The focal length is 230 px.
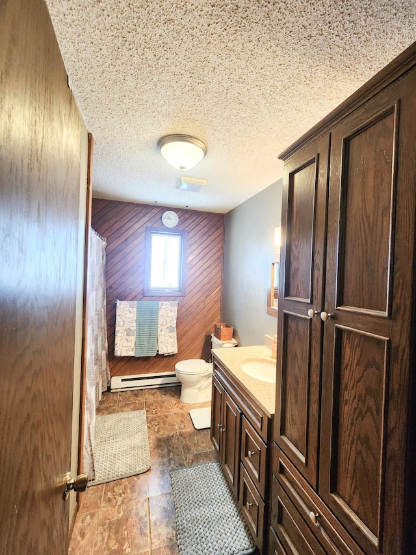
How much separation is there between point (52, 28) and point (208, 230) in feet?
9.76

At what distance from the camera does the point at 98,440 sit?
6.97ft

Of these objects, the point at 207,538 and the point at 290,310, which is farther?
the point at 207,538

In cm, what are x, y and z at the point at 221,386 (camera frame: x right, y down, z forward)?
(10, 85, 182)

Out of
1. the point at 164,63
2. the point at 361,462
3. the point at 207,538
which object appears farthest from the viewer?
the point at 207,538

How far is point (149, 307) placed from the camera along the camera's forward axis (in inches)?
124

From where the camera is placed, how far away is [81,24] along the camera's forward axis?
87cm

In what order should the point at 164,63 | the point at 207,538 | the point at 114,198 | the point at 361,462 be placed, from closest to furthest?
the point at 361,462 < the point at 164,63 < the point at 207,538 < the point at 114,198

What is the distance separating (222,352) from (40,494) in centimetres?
161

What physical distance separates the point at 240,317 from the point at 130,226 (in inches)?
74.7

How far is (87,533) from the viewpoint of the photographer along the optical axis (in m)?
1.39

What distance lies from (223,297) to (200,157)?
85.0 inches

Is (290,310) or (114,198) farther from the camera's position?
(114,198)

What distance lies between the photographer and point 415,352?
1.89 feet

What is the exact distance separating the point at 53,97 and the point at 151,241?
2.75m

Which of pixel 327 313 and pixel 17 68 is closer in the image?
pixel 17 68

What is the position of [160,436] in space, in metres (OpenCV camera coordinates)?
(-0.46, 1.52, 2.22)

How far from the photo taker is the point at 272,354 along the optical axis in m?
2.01

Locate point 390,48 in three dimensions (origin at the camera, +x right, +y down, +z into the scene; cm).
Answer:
(72, -90, 92)

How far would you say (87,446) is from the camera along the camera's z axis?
1664 mm

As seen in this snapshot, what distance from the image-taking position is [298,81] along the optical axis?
109 cm

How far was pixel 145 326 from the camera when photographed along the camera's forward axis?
10.2 feet

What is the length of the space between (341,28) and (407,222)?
0.80 metres
